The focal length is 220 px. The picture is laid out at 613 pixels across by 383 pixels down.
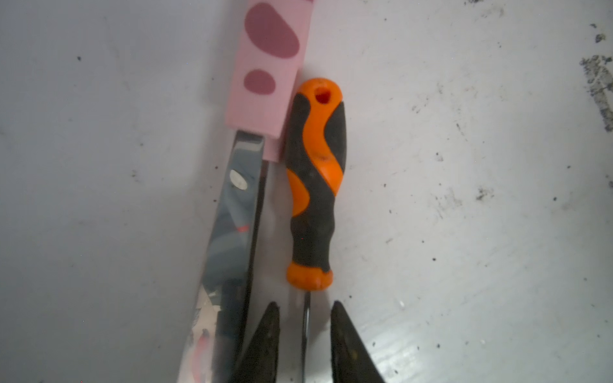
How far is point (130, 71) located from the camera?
10.0 cm

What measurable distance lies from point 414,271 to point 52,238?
16.2 cm

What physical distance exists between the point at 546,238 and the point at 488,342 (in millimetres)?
61

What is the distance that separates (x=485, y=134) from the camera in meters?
0.120

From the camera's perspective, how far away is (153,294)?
0.093 metres

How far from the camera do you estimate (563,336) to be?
0.378 feet

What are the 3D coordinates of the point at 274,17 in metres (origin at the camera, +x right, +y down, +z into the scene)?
(-0.012, -0.061, 0.080)

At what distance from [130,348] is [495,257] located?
175 millimetres

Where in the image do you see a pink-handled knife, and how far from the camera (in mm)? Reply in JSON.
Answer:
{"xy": [269, 98], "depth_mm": 79}

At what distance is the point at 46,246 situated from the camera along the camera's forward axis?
0.090 meters

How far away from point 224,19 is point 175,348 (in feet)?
0.473

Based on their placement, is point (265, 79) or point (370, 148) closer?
point (265, 79)

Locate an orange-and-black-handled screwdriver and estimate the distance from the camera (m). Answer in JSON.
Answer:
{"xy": [314, 186], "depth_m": 0.085}

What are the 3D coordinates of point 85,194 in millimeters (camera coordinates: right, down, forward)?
(-96, 1, 93)

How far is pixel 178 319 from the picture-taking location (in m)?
0.094

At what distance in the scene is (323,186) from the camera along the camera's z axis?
8.5 cm

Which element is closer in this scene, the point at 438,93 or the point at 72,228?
the point at 72,228

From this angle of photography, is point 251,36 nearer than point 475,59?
Yes

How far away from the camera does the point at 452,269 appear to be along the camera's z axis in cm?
11.1
